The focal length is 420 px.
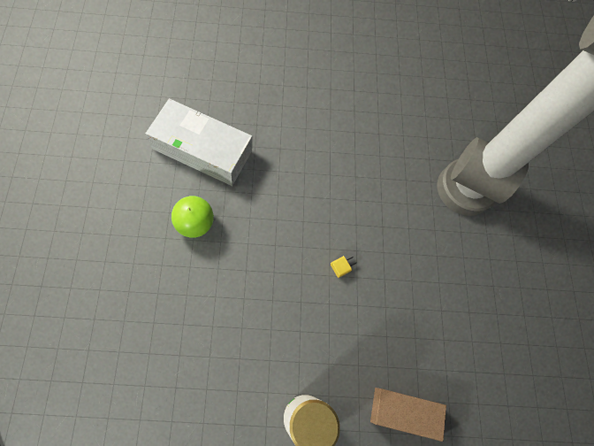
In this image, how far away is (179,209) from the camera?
2.392 feet

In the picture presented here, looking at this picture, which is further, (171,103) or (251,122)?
(251,122)

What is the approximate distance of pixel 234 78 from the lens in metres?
0.911

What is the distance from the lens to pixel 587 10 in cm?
108.7

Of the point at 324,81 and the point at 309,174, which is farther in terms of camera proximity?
the point at 324,81

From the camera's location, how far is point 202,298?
2.459 ft

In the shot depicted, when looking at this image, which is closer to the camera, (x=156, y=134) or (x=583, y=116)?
(x=583, y=116)

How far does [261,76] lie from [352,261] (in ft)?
1.492

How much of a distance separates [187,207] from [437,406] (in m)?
0.539

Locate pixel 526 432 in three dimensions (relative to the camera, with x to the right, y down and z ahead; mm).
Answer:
(391, 358, 741)

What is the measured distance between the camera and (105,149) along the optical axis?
2.698ft

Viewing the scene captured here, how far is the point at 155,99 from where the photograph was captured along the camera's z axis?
873 millimetres

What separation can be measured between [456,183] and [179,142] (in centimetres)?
54.6

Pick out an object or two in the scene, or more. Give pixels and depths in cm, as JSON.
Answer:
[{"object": "box", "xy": [200, 142], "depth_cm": 78.4}, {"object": "charger", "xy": [341, 266], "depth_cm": 77.9}, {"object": "can", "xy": [311, 422], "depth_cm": 60.4}]

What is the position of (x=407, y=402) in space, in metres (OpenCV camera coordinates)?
(0.180, 0.295, 0.701)

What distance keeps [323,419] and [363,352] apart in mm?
174

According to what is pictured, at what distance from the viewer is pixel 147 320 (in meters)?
0.726

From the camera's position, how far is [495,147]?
72.0cm
